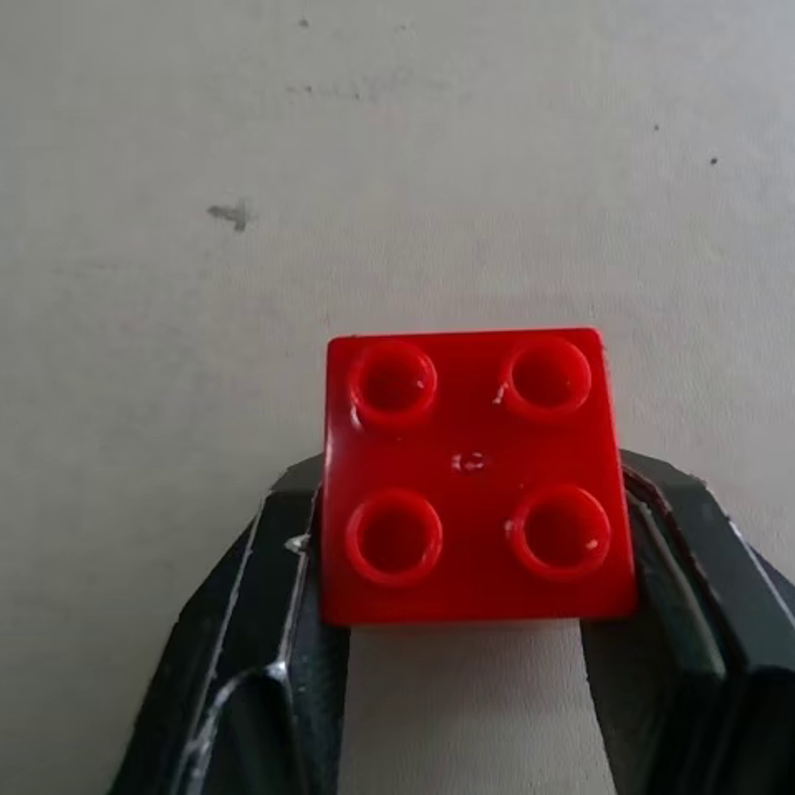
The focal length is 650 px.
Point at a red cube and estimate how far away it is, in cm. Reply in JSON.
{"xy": [469, 474], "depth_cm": 7.0}
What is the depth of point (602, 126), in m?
0.128
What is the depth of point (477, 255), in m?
0.119
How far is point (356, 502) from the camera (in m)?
0.070
